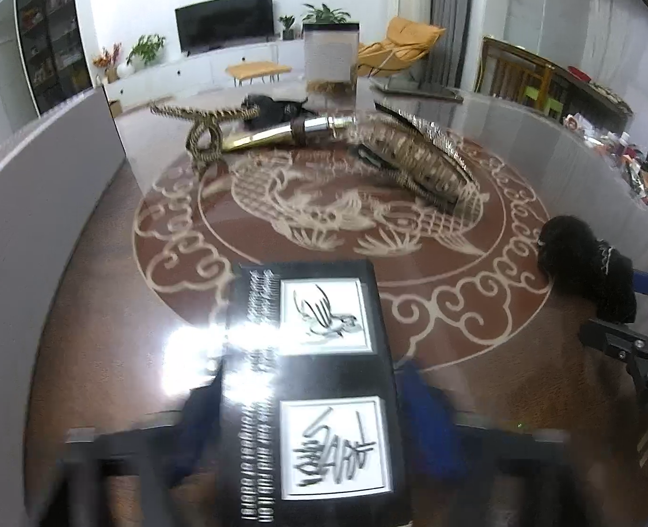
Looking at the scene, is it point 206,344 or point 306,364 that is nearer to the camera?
point 306,364

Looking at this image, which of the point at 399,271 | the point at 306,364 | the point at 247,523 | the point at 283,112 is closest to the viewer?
the point at 247,523

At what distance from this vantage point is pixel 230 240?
0.605ft

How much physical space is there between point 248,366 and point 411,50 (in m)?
2.364

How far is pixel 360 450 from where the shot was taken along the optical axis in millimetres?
73

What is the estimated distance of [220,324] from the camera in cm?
14.3

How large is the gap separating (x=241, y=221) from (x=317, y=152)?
4.52 inches

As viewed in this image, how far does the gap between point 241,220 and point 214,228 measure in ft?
0.065

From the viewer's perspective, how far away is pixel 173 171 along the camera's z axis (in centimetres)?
25.2

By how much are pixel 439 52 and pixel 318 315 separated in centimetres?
292.4

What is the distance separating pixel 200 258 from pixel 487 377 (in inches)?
7.11

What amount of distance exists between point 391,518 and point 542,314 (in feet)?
0.521

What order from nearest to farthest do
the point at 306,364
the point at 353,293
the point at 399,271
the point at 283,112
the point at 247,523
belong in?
the point at 247,523 → the point at 306,364 → the point at 353,293 → the point at 399,271 → the point at 283,112

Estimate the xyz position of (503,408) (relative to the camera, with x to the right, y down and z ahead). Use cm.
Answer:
(9.2, 7.0, 11.3)

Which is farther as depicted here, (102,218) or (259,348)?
(102,218)

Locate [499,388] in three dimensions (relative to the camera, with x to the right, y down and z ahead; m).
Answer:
(0.091, 0.062, 0.120)

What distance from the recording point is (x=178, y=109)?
223 millimetres

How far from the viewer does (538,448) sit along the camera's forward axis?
5.3 cm

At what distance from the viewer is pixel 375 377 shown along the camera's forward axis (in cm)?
9.0

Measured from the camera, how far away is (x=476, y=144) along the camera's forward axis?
1.017ft

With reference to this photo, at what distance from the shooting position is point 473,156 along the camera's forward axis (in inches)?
11.19

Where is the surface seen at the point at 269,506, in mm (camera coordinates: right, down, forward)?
(-15, 68, 60)

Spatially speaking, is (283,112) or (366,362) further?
(283,112)
